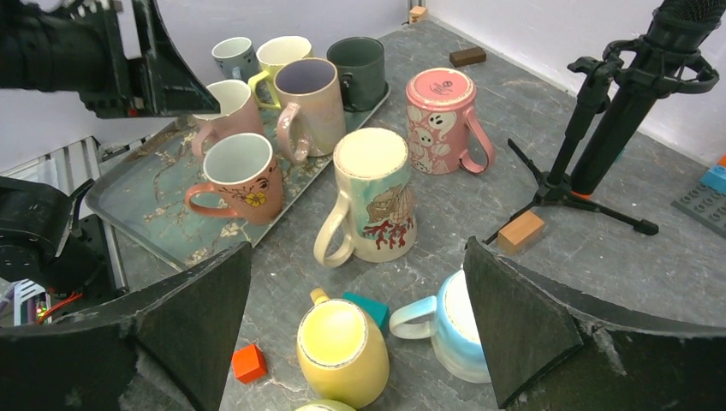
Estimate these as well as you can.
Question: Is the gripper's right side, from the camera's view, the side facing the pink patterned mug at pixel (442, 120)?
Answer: Yes.

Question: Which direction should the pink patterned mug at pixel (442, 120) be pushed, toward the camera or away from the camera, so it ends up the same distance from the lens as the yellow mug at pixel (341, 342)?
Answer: Toward the camera.

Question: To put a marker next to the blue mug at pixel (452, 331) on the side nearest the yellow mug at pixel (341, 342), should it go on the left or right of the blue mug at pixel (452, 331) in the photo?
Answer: Left.

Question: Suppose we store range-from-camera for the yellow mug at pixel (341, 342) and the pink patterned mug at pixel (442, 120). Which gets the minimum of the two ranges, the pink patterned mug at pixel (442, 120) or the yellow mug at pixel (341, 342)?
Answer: The yellow mug.

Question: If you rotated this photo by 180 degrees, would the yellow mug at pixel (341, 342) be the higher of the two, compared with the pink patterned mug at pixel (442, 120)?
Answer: Yes.

